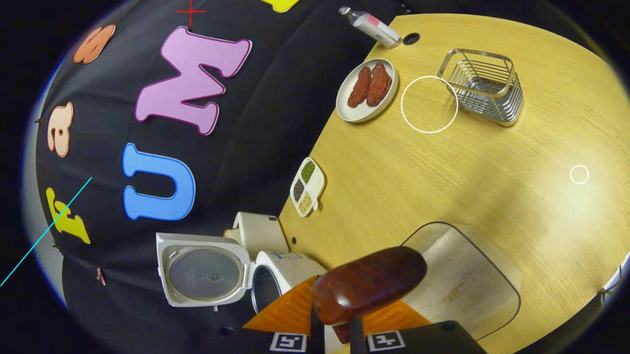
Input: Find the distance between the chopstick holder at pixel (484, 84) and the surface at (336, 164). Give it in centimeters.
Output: 41 cm
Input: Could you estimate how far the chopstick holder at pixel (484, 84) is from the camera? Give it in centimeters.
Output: 21 cm
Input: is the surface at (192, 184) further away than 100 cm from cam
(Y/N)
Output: N
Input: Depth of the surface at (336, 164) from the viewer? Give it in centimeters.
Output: 54 cm
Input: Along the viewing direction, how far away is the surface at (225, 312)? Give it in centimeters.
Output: 88 cm
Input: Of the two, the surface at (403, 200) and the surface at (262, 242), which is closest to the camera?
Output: the surface at (403, 200)
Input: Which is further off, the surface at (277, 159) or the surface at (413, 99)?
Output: the surface at (277, 159)
